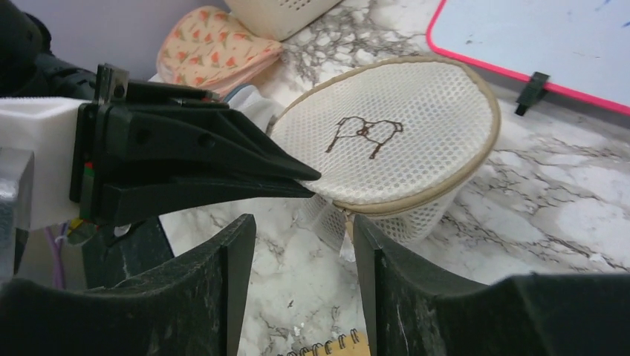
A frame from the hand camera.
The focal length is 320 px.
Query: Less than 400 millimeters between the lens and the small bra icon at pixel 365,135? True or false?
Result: True.
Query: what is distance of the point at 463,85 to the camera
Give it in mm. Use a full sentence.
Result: The point at 463,85 sits 225 millimeters from the camera.
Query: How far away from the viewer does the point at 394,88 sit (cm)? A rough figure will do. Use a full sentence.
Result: The camera sees the point at 394,88 at a depth of 25 centimeters.
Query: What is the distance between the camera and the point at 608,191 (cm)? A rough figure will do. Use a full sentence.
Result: The z-distance from the camera to the point at 608,191 is 26 centimeters.
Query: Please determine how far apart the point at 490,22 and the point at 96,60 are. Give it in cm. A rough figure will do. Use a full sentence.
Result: Taking depth into account, the point at 490,22 and the point at 96,60 are 69 centimeters apart.
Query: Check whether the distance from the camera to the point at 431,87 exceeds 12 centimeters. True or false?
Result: True.
